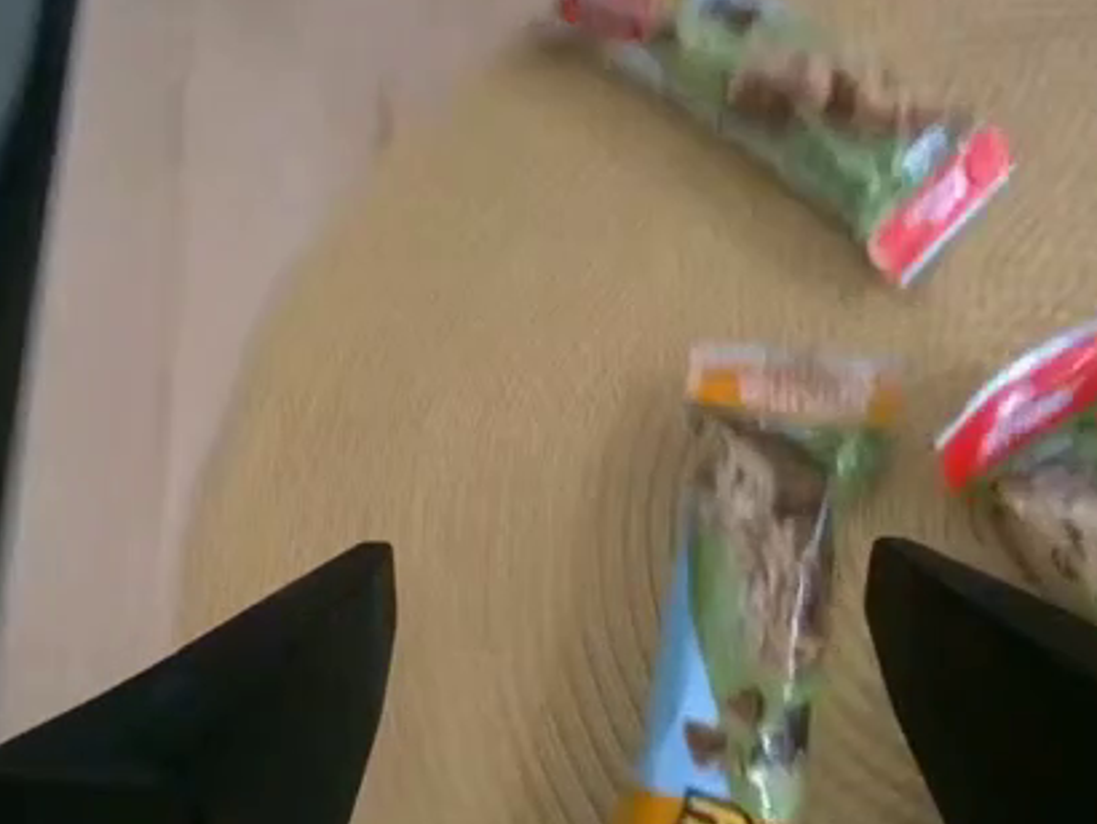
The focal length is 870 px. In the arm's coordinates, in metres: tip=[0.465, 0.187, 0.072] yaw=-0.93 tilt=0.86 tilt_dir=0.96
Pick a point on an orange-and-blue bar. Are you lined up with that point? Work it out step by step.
Orange-and-blue bar: at (755, 608)
Going straight down, the gripper lands at: (717, 657)
Offset right in the picture ≈ 0.008 m
Offset up in the picture ≈ 0.009 m
Picture right, in the arm's axes = (cos(yaw), sin(yaw)) = (cos(-0.93), sin(-0.93)) = (0.598, -0.802)
Picture up, in the arm's axes = (-sin(yaw), cos(yaw)) = (0.802, 0.598)
Move = offset right * picture right + offset up * picture up = 0.008 * (0.598, -0.802) + 0.009 * (0.802, 0.598) = (0.012, -0.001) m
New position = tip + move = (0.465, 0.187) + (0.012, -0.001) = (0.477, 0.186) m
Distance to move = sqrt(0.012^2 + (-0.001)^2) = 0.012 m
Lined up (within 0.02 m)? 0.012 < 0.02, so yes
